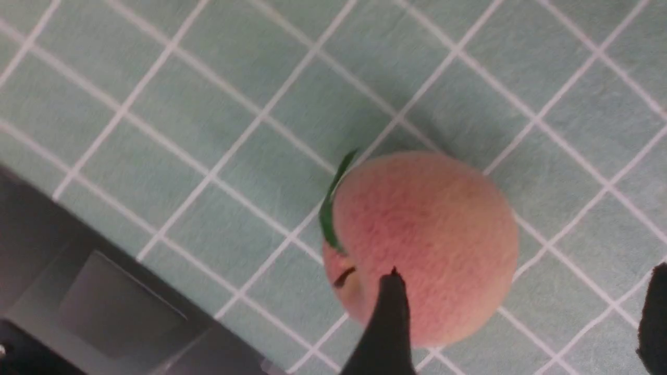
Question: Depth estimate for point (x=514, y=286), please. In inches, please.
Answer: 9.2

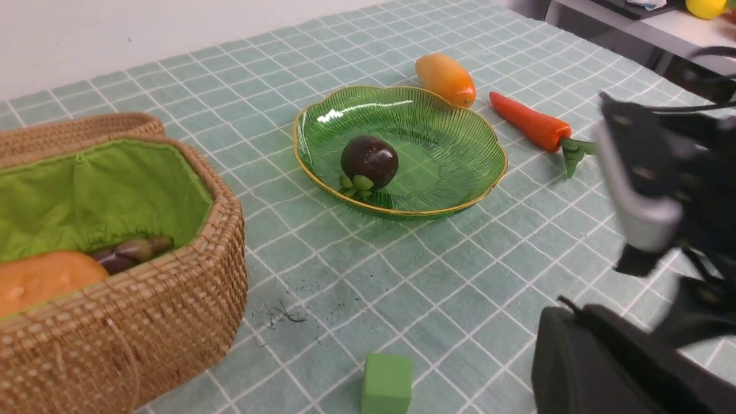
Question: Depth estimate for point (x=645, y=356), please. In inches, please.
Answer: 3.7

